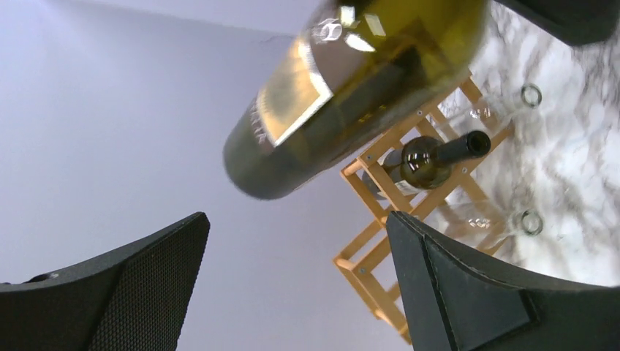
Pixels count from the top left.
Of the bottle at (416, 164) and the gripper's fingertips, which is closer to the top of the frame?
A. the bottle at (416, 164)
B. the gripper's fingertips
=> A. the bottle at (416, 164)
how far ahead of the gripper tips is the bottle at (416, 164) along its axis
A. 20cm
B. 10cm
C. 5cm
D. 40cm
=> A. 20cm
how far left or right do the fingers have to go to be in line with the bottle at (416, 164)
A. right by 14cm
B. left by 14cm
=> A. right by 14cm
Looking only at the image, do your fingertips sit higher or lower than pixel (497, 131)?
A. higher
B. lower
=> B. lower
